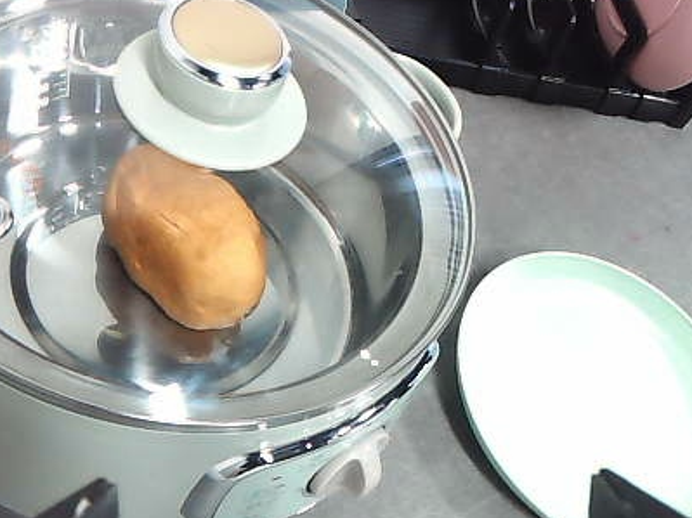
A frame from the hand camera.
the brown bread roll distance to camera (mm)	339
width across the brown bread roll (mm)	86
